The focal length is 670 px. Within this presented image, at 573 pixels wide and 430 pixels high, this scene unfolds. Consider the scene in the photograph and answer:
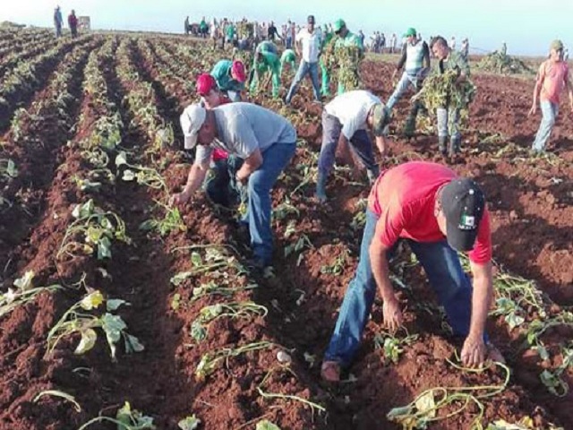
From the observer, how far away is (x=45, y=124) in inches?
437

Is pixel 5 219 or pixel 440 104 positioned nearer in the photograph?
pixel 5 219

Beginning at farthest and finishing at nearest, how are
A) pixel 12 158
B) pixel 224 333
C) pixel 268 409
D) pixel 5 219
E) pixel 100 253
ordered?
pixel 12 158
pixel 5 219
pixel 100 253
pixel 224 333
pixel 268 409

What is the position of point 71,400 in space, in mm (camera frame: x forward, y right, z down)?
(3768, -1206, 1040)

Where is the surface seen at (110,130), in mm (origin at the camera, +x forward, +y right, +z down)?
(9883, -2584, -1243)

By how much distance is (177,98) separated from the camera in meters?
13.7

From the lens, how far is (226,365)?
4.28 meters

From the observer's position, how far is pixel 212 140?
5.12 metres

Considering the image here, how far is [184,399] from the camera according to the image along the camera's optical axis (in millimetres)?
4109

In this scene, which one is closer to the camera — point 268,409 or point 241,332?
point 268,409

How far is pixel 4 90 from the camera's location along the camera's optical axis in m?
14.1

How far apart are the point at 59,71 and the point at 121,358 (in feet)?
51.9

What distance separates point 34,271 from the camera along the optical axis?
5.45 m

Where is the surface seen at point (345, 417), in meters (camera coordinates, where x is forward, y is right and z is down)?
(4.16, 0.36, 1.25)

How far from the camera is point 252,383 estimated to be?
13.4 feet

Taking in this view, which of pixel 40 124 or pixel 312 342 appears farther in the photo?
pixel 40 124

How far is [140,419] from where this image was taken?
12.3 feet

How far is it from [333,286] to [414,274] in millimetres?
840

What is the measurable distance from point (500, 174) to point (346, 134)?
307cm

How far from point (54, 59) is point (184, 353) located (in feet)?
65.0

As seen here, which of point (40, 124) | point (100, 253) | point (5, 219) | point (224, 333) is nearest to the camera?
point (224, 333)

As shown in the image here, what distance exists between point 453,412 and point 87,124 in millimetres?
8566

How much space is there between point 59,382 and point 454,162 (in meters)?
6.81
